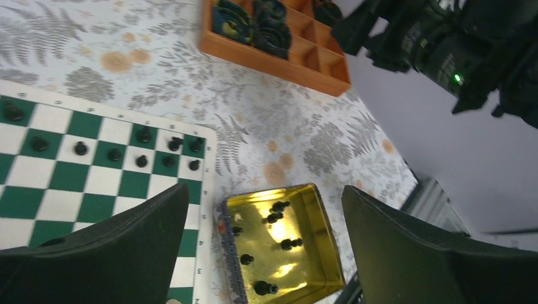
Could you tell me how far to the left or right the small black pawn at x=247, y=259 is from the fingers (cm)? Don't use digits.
three centimetres left

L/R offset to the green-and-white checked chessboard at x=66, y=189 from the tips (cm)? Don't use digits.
twenty-five centimetres left

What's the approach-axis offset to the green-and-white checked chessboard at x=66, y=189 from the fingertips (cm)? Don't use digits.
ten centimetres

